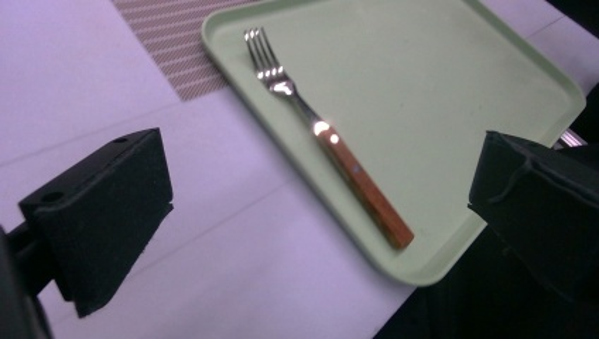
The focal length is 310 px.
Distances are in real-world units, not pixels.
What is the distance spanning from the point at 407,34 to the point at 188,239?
311 mm

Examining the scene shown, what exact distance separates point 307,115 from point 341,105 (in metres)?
0.037

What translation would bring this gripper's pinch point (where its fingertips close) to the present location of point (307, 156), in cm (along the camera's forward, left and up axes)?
(11.7, -0.1, 0.5)

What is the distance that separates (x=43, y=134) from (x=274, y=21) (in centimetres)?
20.5

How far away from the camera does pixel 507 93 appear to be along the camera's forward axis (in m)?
0.341

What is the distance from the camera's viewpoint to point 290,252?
190 millimetres

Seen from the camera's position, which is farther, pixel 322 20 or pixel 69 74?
pixel 322 20

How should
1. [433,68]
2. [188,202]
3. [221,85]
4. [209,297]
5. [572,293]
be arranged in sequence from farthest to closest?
[433,68]
[221,85]
[188,202]
[209,297]
[572,293]

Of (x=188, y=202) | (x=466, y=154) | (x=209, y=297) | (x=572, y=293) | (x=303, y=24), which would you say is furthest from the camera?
(x=303, y=24)

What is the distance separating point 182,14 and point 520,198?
281mm

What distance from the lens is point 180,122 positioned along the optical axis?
212 millimetres

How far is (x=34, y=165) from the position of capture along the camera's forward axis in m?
0.171

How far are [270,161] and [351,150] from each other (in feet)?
0.212

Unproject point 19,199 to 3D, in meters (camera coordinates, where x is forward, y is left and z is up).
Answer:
(0.160, 0.148, -0.016)

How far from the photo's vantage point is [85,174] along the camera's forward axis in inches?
2.48

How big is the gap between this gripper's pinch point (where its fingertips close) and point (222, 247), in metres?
0.101

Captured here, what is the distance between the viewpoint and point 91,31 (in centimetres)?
22.6

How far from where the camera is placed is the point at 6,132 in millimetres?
175

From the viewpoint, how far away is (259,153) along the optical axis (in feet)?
0.716

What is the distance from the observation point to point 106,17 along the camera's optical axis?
0.236 meters

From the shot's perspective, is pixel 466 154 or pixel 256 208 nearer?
pixel 256 208

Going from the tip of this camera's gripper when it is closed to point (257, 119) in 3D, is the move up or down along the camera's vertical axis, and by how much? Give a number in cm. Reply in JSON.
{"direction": "up", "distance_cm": 3.4}

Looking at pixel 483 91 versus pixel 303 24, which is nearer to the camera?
pixel 303 24

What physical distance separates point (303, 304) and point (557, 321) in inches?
6.58

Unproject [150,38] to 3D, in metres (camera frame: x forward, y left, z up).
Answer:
(0.239, 0.117, 0.103)

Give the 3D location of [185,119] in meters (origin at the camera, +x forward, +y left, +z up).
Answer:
(0.214, 0.080, 0.035)

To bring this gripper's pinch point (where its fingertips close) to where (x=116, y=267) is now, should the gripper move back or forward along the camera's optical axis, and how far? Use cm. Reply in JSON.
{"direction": "back", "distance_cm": 4.0}
